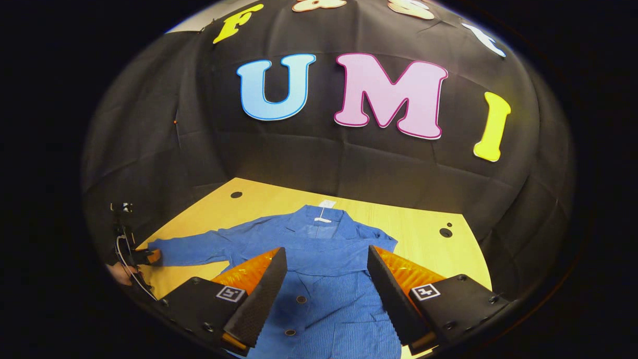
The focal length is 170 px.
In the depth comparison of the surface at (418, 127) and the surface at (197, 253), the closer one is the surface at (197, 253).
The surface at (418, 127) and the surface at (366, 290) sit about fifty-four centimetres from each other.
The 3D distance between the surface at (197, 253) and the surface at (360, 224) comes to fifty-two centimetres.
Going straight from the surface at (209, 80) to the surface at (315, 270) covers ninety-seven centimetres.
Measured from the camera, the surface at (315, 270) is thirty-four centimetres away.
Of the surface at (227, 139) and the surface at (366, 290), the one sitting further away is the surface at (227, 139).
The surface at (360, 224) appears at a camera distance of fifty-one centimetres.
